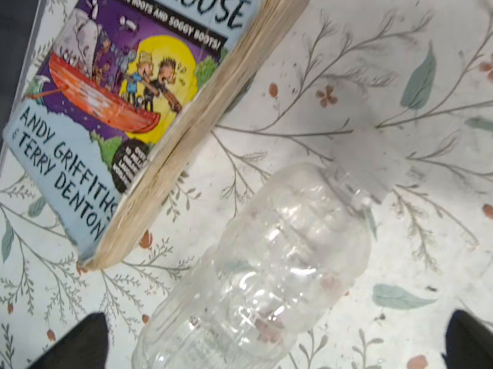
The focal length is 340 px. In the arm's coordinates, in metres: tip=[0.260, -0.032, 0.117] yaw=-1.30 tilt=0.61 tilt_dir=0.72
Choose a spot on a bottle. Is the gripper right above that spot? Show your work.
Bottle: at (250, 295)
Going straight down, the gripper lands at: (309, 272)
Error right in the image ≈ -0.026 m
Error up in the image ≈ -0.010 m
Image right, in the arm's axes = (cos(yaw), sin(yaw)) = (cos(-1.30), sin(-1.30)) = (0.267, -0.964)
Image up, in the arm's axes = (-sin(yaw), cos(yaw)) = (0.964, 0.267)
Move = error right × image right + error up × image up = -0.026 × (0.267, -0.964) + (-0.010) × (0.964, 0.267) = (-0.017, 0.022) m
Target = tip + move = (0.260, -0.032) + (-0.017, 0.022) = (0.243, -0.010) m
Length of the move = √((-0.017)² + 0.022²) = 0.028 m
Lined up (within 0.02 m)? 0.028 ≥ 0.02, so no
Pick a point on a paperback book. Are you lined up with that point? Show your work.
Paperback book: at (150, 58)
Going straight down, the gripper lands at: (309, 272)
Error right in the image ≈ -0.099 m
Error up in the image ≈ 0.103 m
Image right, in the arm's axes = (cos(yaw), sin(yaw)) = (cos(-1.30), sin(-1.30)) = (0.267, -0.964)
Image up, in the arm's axes = (-sin(yaw), cos(yaw)) = (0.964, 0.267)
Move = error right × image right + error up × image up = -0.099 × (0.267, -0.964) + 0.103 × (0.964, 0.267) = (0.073, 0.123) m
Target = tip + move = (0.260, -0.032) + (0.073, 0.123) = (0.333, 0.091) m
Length of the move = √(0.073² + 0.123²) = 0.143 m
Lined up (within 0.02 m)? 0.143 ≥ 0.02, so no
